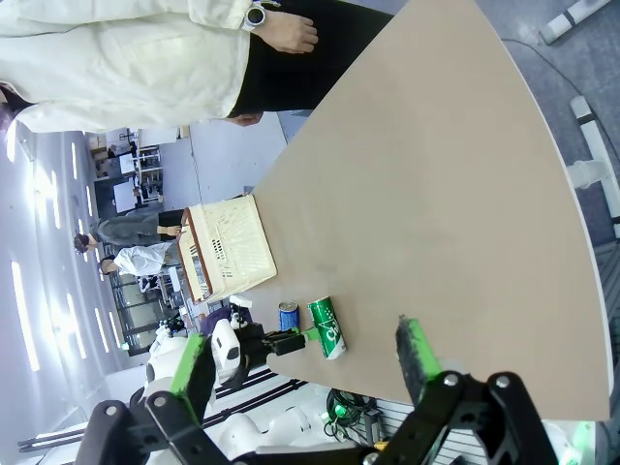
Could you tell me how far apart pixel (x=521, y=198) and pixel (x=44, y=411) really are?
Close to 3.982 m.
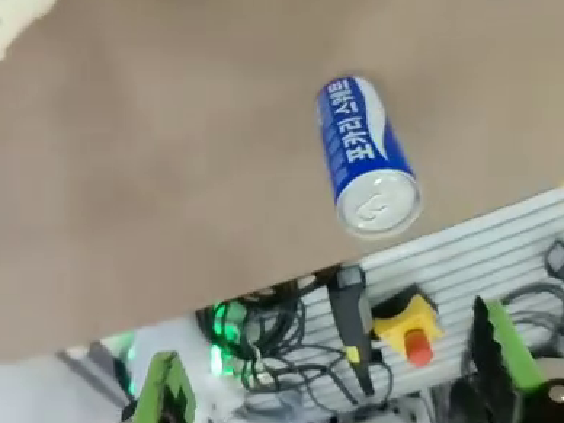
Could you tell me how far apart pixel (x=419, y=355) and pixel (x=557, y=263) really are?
Close to 0.247 m.
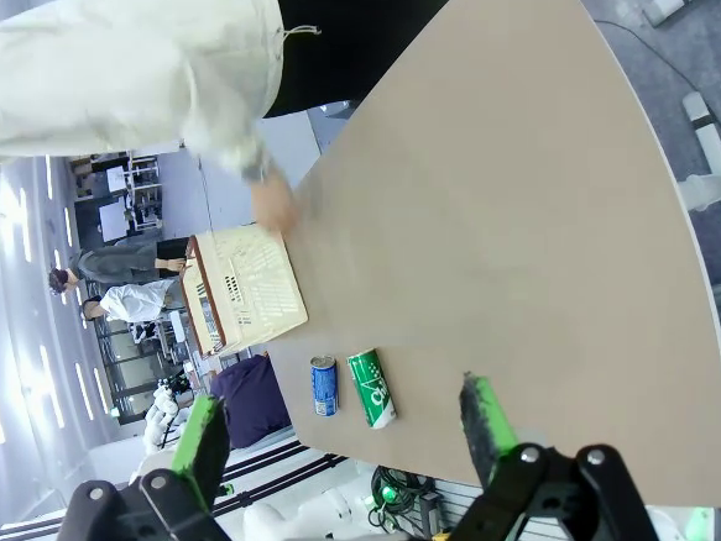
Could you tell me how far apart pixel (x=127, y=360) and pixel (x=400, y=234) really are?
Close to 7.059 m.
